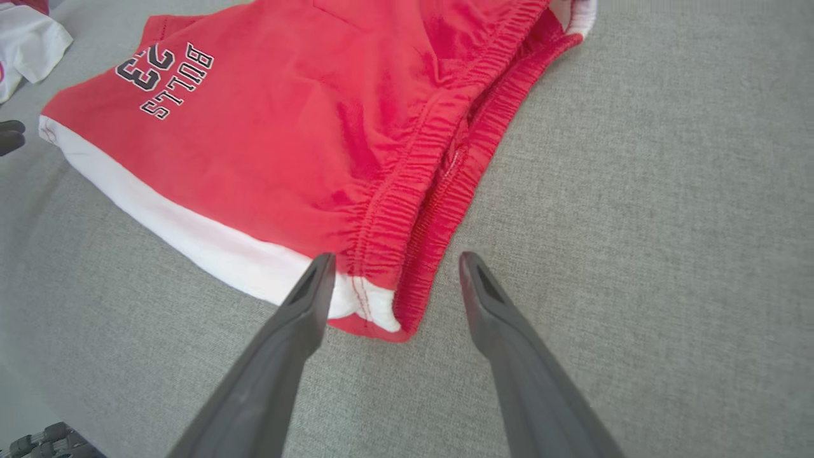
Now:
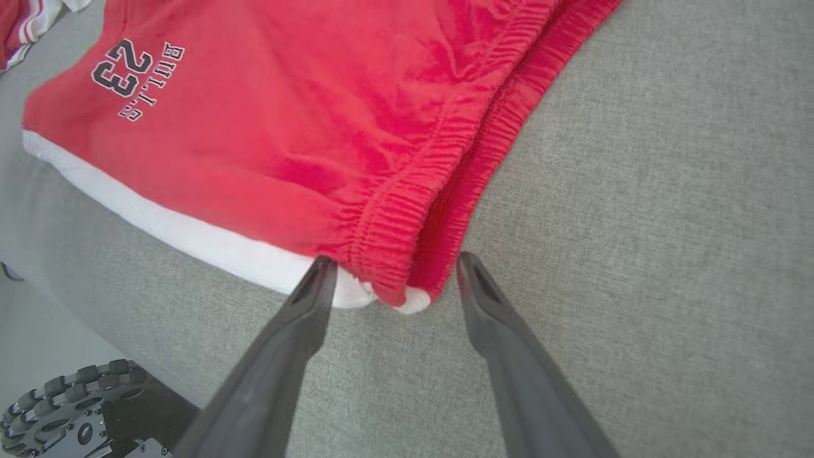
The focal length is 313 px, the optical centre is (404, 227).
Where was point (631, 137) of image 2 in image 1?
[533, 260]
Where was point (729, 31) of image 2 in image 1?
[634, 146]
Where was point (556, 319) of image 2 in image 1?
[459, 444]
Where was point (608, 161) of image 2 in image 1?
[511, 284]
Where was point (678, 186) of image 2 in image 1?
[574, 312]
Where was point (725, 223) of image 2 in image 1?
[615, 352]
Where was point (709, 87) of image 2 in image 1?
[609, 208]
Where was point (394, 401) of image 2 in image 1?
out of view
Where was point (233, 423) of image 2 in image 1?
on the gripper
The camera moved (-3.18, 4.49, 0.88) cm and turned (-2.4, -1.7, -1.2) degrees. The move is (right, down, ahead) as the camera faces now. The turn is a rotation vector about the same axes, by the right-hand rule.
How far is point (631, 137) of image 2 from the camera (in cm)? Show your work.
Match in image 1: (533, 260)
Lens distortion: small
Without the rotation = (533, 260) rotated by (2.4, 1.7, 1.2) degrees = (543, 250)
Parallax in y = 250 - 137 = 113 px
Pixels from centre = 250 - 227 = 23 px
Depth = (focal length * move down - pixels from centre * move ahead) / parallax = (313 * 4.49 - 23 * 0.88) / 113 = (1405.37 - 20.24) / 113 = 1385.13 / 113 = 12.3 cm
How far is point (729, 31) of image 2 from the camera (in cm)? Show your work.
Match in image 1: (634, 146)
Lens distortion: too large to triangulate
Depth ≈ 12.6 cm
